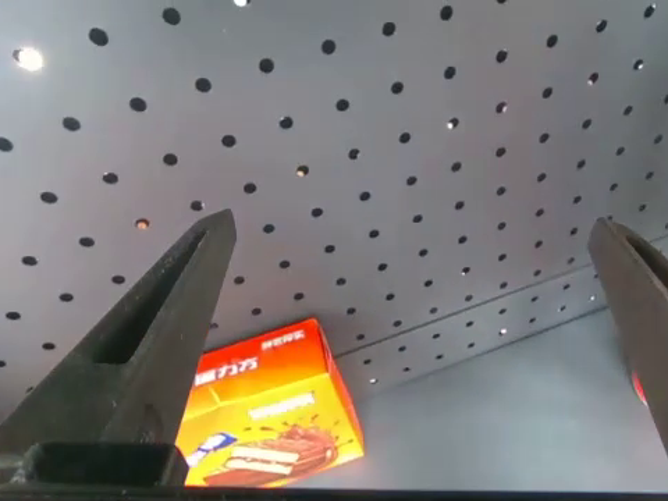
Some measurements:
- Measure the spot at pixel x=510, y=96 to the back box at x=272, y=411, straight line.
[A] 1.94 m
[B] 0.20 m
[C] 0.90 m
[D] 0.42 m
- [B]
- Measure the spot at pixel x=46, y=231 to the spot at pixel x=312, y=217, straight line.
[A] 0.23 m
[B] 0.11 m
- [B]
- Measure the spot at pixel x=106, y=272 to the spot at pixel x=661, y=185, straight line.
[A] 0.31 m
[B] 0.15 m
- [A]
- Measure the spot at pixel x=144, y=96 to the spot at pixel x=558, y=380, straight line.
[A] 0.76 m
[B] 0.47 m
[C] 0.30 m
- [C]
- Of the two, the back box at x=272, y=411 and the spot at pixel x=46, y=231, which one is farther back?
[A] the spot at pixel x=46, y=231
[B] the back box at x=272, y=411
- [B]
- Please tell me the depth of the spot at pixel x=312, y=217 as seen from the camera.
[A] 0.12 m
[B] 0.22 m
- [B]
